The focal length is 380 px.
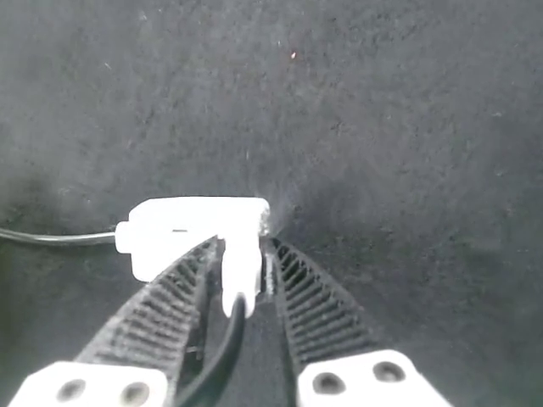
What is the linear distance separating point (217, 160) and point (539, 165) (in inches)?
4.70

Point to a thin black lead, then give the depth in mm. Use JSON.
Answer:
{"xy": [51, 239], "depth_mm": 156}

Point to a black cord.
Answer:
[228, 340]

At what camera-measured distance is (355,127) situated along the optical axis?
14.4cm

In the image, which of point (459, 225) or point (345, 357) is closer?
point (345, 357)

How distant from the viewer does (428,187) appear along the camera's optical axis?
0.145 meters

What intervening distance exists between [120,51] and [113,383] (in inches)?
4.74

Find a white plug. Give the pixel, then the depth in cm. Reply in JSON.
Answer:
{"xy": [241, 284], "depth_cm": 11.4}

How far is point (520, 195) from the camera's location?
143 mm

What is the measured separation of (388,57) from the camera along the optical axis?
0.464 ft

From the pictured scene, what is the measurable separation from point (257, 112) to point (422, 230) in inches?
3.03

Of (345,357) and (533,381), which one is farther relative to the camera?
(533,381)

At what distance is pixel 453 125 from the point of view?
0.142 meters

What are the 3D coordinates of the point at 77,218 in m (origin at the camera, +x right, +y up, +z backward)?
(-0.075, -0.008, -0.155)

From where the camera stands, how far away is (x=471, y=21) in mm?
138

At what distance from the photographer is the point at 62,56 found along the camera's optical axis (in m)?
0.149

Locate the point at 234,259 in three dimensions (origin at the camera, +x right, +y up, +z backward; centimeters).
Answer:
(-1.0, -1.8, -11.6)

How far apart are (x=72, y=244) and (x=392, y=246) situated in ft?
0.415

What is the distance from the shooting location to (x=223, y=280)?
114 mm
